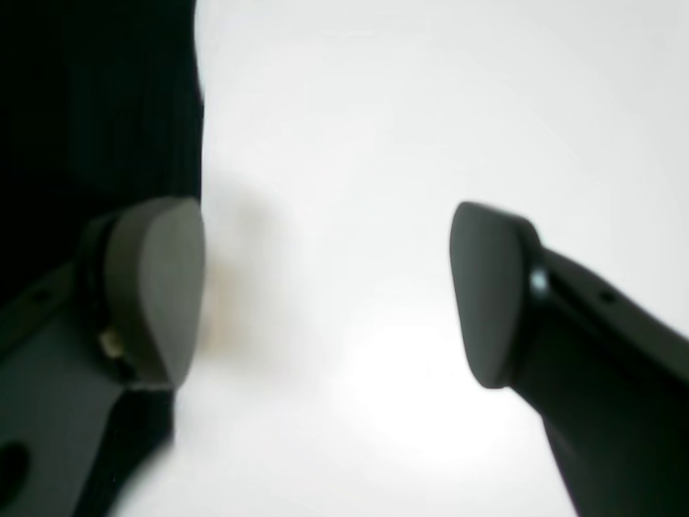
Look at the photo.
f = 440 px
> Pixel column 325, row 303 vs pixel column 161, row 375: is the first one farther from the camera? Format: JSON
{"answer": true}
> Where along the depth axis is pixel column 263, row 84, counting from the camera in cm? Format: JSON
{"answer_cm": 22.5}
> Of pixel column 561, row 96 and pixel column 334, row 485, which is a longer way from the camera? Format: JSON
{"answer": "pixel column 561, row 96"}
